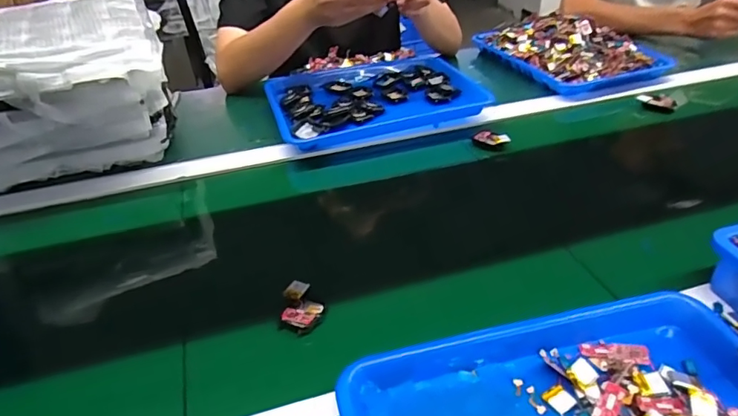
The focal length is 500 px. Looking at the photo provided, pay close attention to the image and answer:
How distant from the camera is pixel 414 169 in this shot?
30.33 inches

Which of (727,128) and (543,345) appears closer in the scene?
(543,345)

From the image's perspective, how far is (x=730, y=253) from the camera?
1.464 ft

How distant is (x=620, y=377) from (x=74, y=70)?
0.658 m

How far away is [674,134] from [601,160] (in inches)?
7.12

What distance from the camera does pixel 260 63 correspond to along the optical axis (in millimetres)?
826

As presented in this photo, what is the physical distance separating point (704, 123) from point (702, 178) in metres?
0.142

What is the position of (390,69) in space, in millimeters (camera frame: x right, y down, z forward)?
(39, -252, 917)

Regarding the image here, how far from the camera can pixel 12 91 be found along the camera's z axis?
1.915 ft

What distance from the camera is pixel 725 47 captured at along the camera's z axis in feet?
3.546

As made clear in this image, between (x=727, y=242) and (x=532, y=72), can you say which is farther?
(x=532, y=72)

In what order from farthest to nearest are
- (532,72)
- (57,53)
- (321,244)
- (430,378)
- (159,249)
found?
(321,244)
(532,72)
(159,249)
(57,53)
(430,378)

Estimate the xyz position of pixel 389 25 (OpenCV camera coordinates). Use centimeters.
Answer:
(4.3, -38.3, 105.8)

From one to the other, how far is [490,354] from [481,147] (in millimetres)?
376

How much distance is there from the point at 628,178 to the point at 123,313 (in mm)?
1274

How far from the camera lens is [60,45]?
1.981 ft

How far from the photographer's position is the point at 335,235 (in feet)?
3.943

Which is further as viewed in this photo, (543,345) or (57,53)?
(57,53)

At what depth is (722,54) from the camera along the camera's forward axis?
1.097 metres

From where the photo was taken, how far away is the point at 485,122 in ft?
2.624

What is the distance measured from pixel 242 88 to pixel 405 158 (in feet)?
1.161

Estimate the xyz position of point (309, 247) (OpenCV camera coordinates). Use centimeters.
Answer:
(-14.1, 9.5, 119.9)

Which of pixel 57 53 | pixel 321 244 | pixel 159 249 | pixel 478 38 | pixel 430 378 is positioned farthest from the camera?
pixel 321 244
